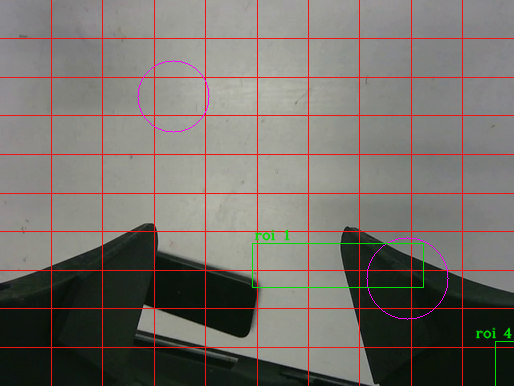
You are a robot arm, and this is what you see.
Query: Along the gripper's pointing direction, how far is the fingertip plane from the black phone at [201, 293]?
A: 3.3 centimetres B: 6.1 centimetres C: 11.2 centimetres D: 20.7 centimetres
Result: B
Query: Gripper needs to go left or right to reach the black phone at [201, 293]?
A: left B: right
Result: A
